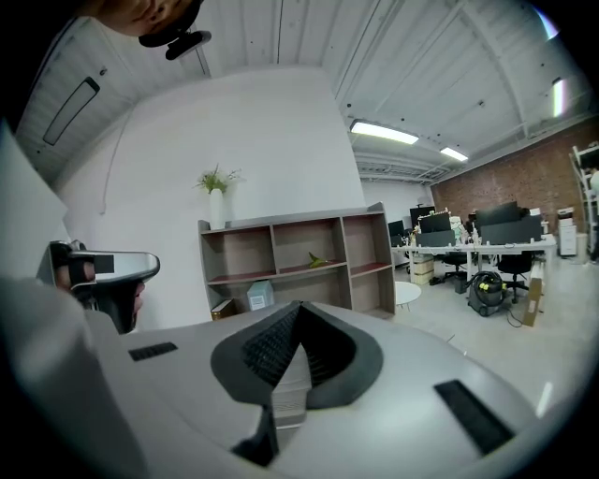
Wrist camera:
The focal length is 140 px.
The point at (330, 114) appears at a camera distance of 2.7 feet.
The point at (324, 210) has a depth from the camera of 2.4 feet.
Comparing how far the point at (286, 224) and the point at (347, 123) are from the camera, the nearer is the point at (286, 224).
Along the camera's viewing axis, the point at (343, 118) is 5.5 feet out.
